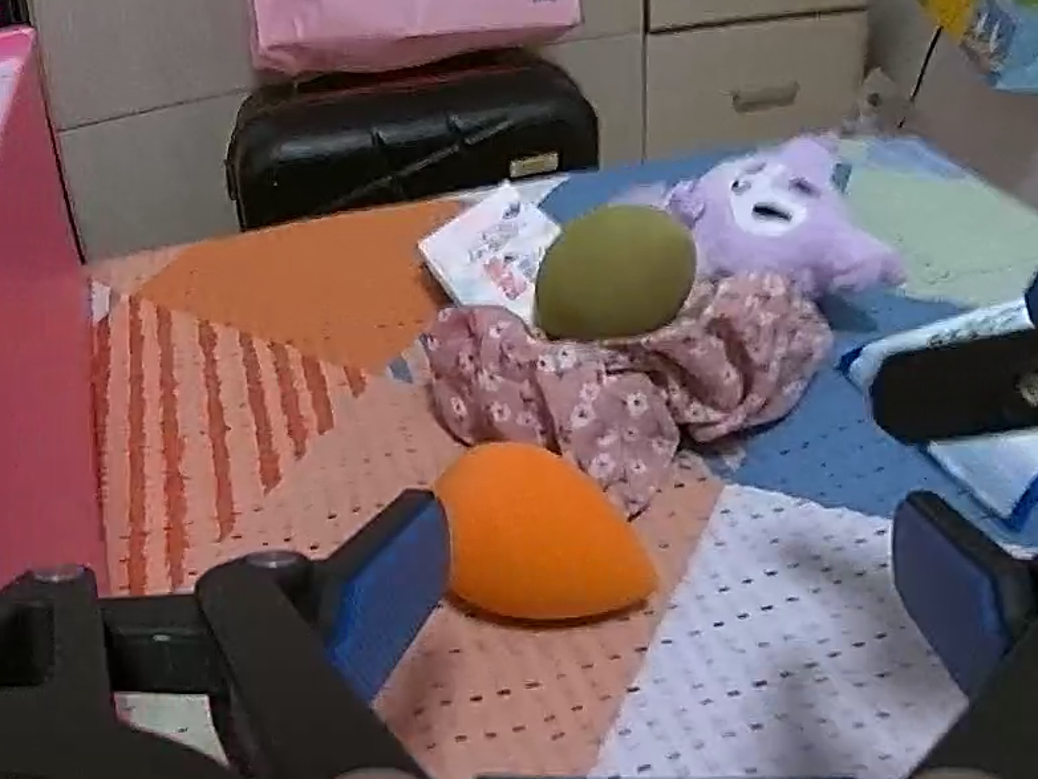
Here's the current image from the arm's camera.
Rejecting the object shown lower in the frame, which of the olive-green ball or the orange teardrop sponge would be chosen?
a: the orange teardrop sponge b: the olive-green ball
b
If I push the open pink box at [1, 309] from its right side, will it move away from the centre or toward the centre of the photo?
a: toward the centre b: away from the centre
b
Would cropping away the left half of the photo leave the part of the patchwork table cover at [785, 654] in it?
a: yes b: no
a
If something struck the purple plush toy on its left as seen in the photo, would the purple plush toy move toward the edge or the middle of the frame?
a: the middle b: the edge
b
